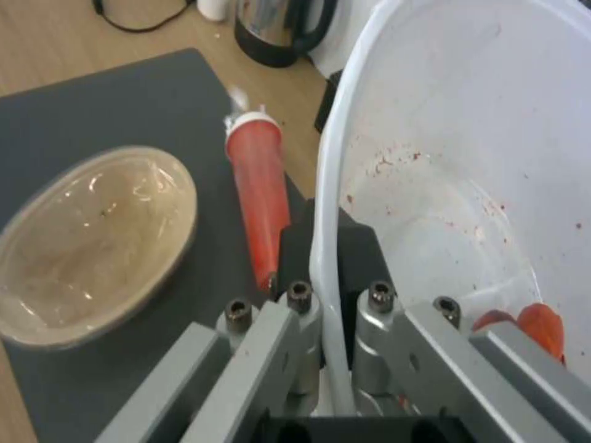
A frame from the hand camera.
farther from camera: the point at (x=138, y=90) or the point at (x=128, y=235)?
(A) the point at (x=128, y=235)
(B) the point at (x=138, y=90)
-> (B) the point at (x=138, y=90)
how far between the point at (x=128, y=235) and the point at (x=53, y=349)
(A) 0.126m
(B) 0.068m
-> (A) 0.126m
Estimate depth: the point at (x=261, y=195).
(A) 0.408m
(B) 0.193m
-> (A) 0.408m
So how far away from us is the point at (x=52, y=314) in this picture?
(A) 0.534m
(B) 0.289m
-> (B) 0.289m
The point at (x=53, y=349): more than 0.2m from the lens or not?
(A) Yes
(B) No
-> (A) Yes
What's the depth of the point at (x=229, y=132) in this frame?
(A) 0.302m
(B) 0.444m
-> (B) 0.444m
